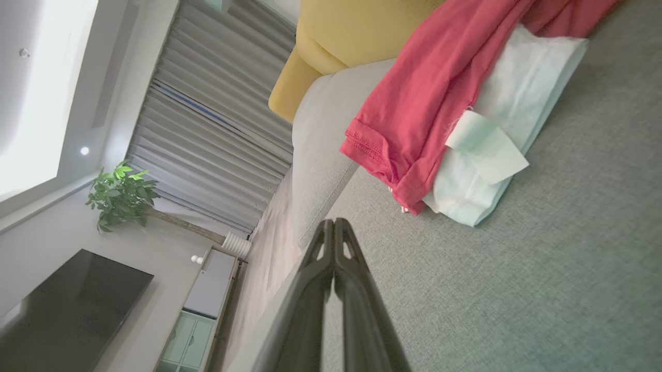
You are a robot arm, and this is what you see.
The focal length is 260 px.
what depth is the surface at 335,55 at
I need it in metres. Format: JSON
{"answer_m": 1.36}

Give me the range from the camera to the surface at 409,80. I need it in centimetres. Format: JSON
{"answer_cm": 22}

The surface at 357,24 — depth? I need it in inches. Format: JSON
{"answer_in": 27}

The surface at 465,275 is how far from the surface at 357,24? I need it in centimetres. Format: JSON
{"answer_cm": 76}

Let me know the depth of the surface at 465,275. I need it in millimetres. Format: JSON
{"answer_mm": 158}

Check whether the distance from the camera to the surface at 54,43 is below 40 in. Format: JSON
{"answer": false}

